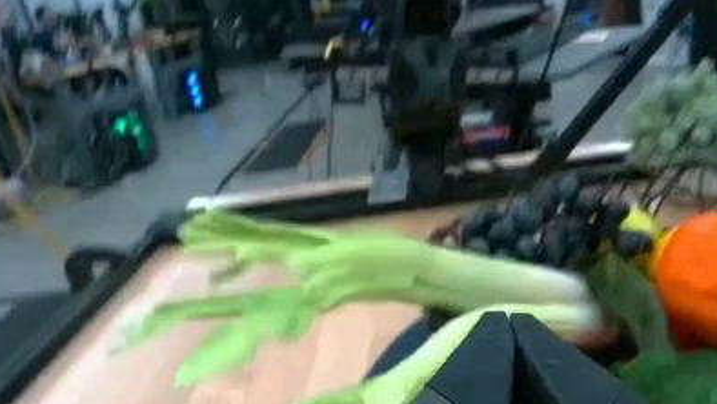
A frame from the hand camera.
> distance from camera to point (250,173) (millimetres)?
Around 4244 millimetres.
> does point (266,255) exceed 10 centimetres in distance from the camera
Yes.
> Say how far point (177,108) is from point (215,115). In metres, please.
I'd say 0.347 metres.
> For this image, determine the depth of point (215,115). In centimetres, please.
613.9 centimetres.
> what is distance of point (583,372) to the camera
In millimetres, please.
Roughly 74 millimetres.
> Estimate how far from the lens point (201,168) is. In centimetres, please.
468.9 centimetres or so.
